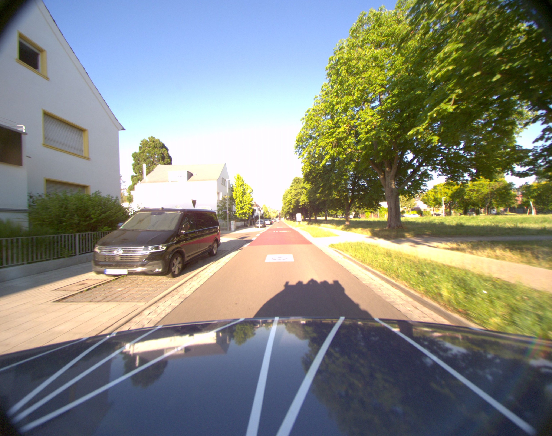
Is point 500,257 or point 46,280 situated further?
point 500,257

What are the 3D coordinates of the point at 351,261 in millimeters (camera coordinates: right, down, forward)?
(2771, 1552, 7216)

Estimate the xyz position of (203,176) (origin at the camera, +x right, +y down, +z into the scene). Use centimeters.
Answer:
(-1208, -708, 3167)

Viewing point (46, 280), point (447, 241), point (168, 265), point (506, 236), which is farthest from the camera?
point (506, 236)

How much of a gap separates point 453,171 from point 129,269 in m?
19.0

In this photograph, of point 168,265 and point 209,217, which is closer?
point 168,265

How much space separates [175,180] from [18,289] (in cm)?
2875

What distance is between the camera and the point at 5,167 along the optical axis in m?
6.32

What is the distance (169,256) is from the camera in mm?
4936

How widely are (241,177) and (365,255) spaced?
34.9 metres

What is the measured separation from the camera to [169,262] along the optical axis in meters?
5.10

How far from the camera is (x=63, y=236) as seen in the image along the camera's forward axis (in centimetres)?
643

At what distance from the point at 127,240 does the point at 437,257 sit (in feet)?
33.8

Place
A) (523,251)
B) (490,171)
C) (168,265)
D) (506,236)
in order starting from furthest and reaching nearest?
(490,171), (506,236), (523,251), (168,265)

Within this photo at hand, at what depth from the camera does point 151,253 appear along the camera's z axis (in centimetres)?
456

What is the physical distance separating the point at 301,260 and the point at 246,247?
435 cm

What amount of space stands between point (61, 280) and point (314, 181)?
24572 millimetres

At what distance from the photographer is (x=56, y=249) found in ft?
20.5

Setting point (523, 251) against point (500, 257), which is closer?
point (500, 257)

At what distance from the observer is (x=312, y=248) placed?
11.5m

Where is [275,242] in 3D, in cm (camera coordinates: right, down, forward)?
(-12, 149, 1306)

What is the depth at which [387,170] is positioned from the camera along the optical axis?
14250mm

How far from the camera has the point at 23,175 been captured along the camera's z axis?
22.6 ft
